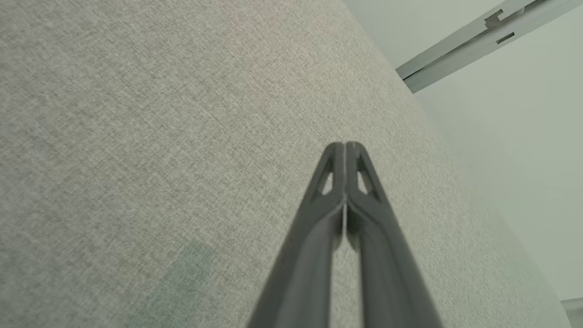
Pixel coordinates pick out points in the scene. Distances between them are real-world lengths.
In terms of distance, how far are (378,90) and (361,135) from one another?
0.087 meters

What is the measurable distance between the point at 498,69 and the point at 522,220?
48.7 cm

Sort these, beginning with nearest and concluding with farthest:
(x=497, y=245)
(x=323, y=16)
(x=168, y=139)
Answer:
(x=168, y=139)
(x=323, y=16)
(x=497, y=245)

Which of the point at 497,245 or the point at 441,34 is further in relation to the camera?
the point at 441,34

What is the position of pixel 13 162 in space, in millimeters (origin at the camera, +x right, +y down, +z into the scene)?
(-99, -1, 126)

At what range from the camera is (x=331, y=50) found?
0.962 feet

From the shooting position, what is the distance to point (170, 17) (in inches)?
7.37

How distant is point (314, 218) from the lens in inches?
2.92

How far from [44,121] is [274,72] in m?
0.133

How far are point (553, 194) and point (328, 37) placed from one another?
0.827 m

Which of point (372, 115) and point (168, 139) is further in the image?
point (372, 115)

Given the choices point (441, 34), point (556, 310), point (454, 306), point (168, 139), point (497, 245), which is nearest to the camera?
point (168, 139)

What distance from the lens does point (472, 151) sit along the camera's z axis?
0.771m

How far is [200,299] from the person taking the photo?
152 mm

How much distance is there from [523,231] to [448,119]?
1.495 ft

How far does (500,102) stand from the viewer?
2.189 ft

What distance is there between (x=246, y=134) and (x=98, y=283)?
98 mm

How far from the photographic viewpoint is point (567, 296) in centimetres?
99.6

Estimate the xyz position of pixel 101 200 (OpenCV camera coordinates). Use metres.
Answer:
(-0.074, 0.014, 0.140)

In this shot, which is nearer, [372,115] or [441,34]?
[372,115]

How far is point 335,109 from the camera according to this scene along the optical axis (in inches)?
10.25

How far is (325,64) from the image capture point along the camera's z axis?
0.276 metres

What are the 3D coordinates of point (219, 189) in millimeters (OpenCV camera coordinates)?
(-35, 12, 172)
